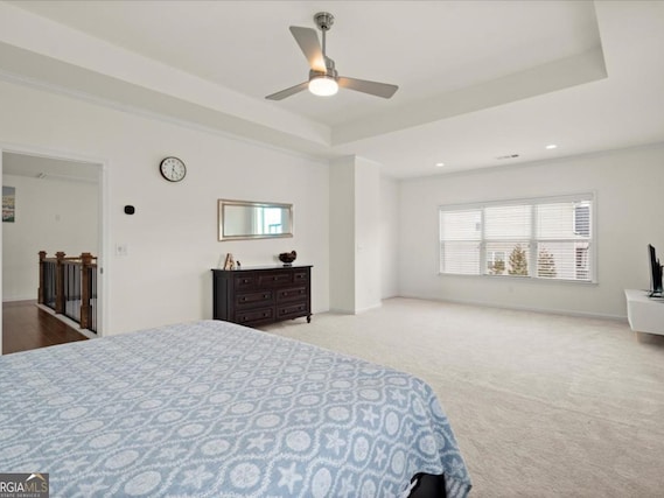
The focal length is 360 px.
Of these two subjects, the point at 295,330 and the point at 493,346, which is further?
the point at 295,330

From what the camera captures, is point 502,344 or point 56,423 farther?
point 502,344

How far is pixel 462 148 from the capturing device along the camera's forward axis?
527 cm

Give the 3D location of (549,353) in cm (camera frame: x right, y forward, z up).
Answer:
(229, 369, -111)

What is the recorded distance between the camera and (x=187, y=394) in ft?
4.21

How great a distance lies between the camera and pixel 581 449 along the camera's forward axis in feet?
6.54

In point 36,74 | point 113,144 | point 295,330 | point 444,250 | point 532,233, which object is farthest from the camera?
point 444,250

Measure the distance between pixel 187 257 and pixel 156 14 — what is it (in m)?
2.53

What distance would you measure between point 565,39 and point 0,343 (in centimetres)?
544

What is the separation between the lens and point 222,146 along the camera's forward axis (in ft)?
15.7

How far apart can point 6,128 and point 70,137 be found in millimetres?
450

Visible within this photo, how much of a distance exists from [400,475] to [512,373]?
2.42 meters

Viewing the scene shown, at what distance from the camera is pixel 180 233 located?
4382mm

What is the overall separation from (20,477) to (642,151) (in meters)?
6.98

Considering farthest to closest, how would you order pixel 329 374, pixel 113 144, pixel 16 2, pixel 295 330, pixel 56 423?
pixel 295 330 → pixel 113 144 → pixel 16 2 → pixel 329 374 → pixel 56 423

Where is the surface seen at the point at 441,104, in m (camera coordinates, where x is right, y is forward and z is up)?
(1.27, 4.10, 1.67)

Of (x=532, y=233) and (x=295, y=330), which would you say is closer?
(x=295, y=330)

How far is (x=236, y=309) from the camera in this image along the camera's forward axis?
176 inches

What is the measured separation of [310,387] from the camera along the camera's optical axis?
133 centimetres

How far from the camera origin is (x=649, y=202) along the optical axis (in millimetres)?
4983

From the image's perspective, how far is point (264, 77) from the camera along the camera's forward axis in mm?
3783

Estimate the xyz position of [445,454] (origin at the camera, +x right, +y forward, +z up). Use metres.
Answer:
(0.46, 1.45, -0.84)

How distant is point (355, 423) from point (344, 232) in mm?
5015
